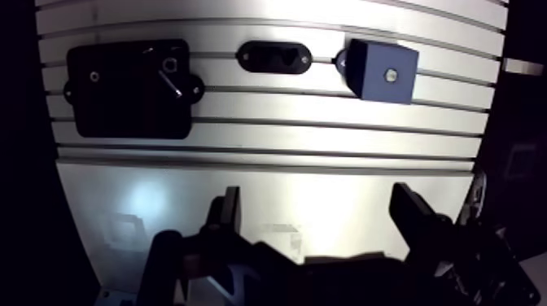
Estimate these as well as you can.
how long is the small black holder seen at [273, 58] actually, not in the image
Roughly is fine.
106mm
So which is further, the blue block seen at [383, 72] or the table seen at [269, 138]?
The table
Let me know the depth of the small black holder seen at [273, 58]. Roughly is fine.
415mm
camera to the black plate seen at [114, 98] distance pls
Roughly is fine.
438mm
